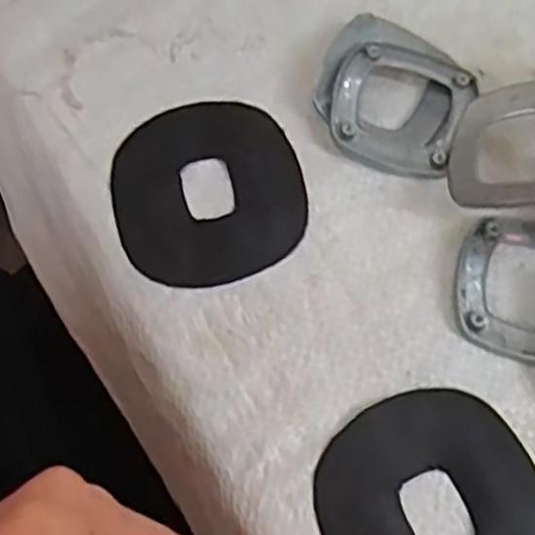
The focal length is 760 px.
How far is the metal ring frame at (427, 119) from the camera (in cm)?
33.1
